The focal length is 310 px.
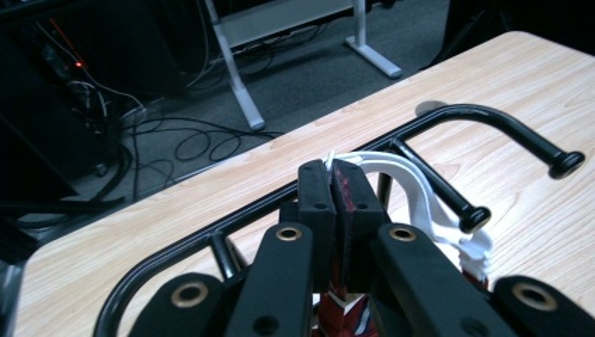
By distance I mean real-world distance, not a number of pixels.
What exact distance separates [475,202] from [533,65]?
27.7 cm

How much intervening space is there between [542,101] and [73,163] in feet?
5.205

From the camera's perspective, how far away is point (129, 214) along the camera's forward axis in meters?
0.388

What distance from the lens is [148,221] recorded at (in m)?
0.375

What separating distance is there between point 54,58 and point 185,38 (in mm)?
616

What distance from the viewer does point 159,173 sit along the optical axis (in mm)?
1354

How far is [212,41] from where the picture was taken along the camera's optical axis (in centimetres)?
173.6

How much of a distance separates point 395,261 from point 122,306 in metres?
0.101

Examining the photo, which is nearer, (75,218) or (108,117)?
(75,218)

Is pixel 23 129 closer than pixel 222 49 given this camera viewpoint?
Yes

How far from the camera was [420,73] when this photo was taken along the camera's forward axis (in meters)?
0.476

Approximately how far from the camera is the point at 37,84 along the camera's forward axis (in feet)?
3.538

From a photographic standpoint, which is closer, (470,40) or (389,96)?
(389,96)

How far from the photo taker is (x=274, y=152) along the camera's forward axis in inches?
16.43

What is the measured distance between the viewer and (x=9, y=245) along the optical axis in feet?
3.539

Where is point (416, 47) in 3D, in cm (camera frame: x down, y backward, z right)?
(-68.5, -170.3, 66.3)

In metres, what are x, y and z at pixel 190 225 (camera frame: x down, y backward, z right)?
(0.067, -0.361, -0.128)
